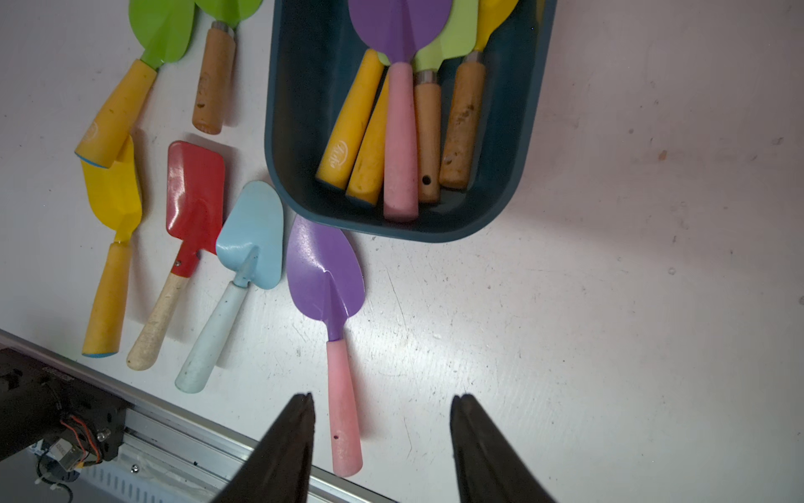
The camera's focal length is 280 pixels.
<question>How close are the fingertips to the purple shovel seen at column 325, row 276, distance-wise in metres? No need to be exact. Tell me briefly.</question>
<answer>approx 0.17 metres</answer>
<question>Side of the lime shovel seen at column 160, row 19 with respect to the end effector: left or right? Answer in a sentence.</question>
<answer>It's left for the lime shovel seen at column 160, row 19.</answer>
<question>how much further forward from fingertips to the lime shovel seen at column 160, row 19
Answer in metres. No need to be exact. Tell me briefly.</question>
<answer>0.26 metres.</answer>
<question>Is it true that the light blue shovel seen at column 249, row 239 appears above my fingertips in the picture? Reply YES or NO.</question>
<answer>YES.</answer>
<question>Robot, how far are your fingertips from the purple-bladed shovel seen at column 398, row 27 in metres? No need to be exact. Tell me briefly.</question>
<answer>Approximately 0.22 metres.</answer>
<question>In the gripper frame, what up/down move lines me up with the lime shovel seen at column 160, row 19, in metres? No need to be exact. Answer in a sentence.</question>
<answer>The up/down move of the end effector in its own frame that lines it up with the lime shovel seen at column 160, row 19 is 0.15 metres up.</answer>
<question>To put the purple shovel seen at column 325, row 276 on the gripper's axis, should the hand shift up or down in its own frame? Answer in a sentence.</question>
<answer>For pointing at the purple shovel seen at column 325, row 276, the required vertical shift in the gripper's own frame is down.</answer>
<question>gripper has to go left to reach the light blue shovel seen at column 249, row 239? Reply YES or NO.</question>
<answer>YES.</answer>
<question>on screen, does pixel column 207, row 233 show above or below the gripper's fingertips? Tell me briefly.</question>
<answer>Pixel column 207, row 233 appears above the gripper's fingertips in the camera image.</answer>
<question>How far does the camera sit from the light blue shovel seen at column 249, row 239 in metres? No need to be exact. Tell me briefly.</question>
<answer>0.27 metres.</answer>
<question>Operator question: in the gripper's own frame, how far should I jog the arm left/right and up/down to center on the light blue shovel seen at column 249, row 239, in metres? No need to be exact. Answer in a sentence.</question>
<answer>It's 0.13 metres to the left and 0.02 metres down in the gripper's frame.</answer>
